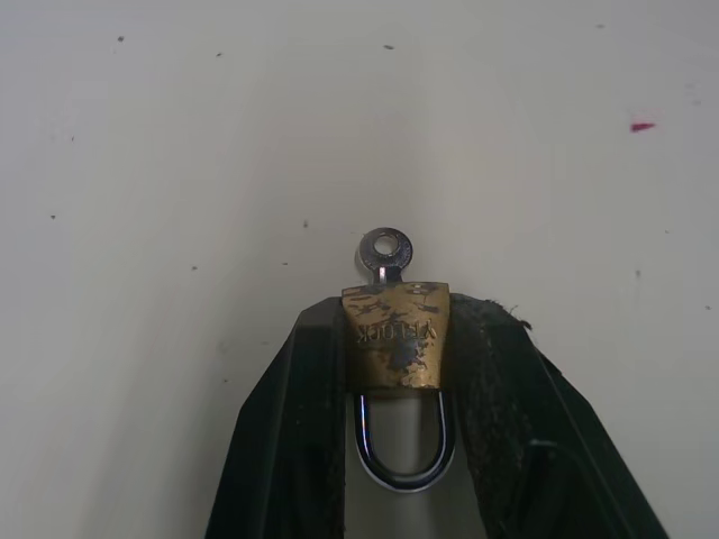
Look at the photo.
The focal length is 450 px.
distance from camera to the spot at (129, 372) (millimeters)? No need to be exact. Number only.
100

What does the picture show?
A worn brass-coloured padlock with a key in it sits between two dark gripper fingers over a white, speckled surface.

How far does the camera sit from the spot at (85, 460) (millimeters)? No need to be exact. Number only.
93

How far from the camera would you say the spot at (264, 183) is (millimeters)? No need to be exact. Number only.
117

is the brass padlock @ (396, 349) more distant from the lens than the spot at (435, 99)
No.

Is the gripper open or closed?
The gripper is partly open, with its fingers on either side of the padlock.

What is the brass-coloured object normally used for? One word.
Locking

